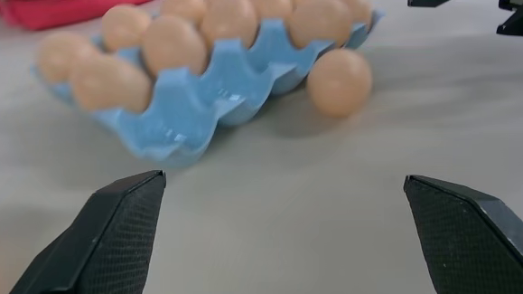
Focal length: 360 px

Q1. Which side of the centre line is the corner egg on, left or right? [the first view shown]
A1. left

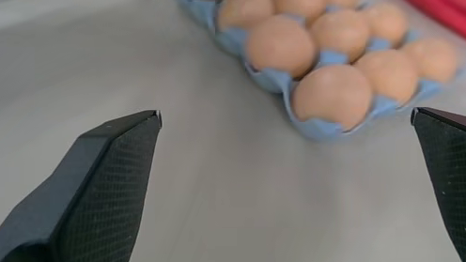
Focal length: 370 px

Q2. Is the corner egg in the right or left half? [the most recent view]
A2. right

